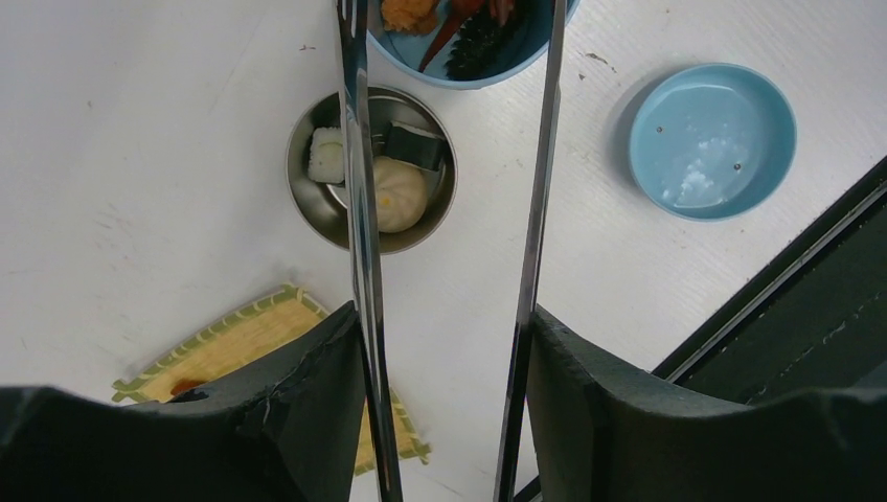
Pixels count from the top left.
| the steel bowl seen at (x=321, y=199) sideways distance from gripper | 98 mm left |
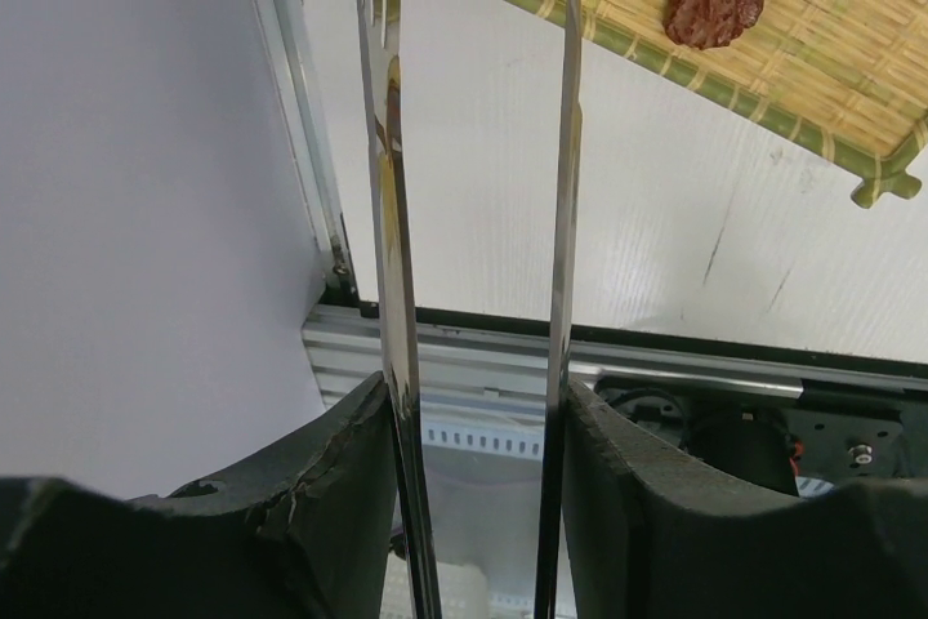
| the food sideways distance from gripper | 81 mm right |
